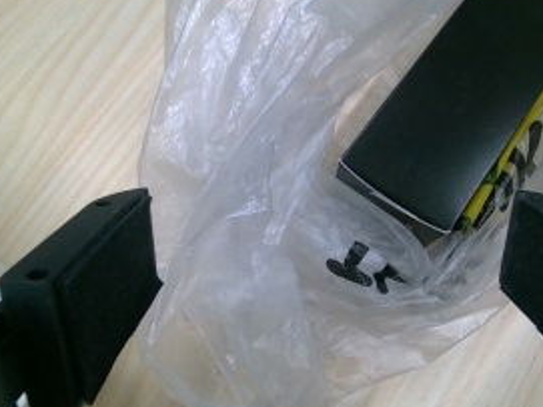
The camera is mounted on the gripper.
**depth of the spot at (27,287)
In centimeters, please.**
Around 6.7cm.

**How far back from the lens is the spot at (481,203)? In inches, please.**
Around 6.2in.

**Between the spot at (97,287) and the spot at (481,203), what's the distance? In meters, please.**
Around 0.137m.

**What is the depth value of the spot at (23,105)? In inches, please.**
Around 9.5in.

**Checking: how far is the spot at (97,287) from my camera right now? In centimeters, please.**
Around 7.8cm.

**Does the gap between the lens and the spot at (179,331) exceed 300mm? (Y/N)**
N.

